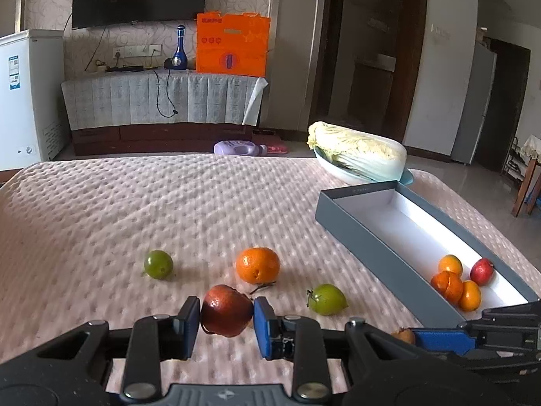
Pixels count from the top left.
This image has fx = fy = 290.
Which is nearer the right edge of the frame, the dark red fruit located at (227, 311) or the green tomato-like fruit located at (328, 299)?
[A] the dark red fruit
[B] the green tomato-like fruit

B

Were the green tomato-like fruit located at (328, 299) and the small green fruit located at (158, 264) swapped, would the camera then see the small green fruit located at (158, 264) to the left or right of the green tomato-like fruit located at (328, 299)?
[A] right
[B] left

A

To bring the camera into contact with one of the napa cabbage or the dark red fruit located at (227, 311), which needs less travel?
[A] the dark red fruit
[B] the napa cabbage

A

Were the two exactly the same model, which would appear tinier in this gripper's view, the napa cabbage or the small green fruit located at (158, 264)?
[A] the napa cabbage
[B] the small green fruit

A

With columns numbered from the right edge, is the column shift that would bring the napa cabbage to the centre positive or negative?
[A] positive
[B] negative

A

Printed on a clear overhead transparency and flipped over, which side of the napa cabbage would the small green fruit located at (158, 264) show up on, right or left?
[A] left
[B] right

B

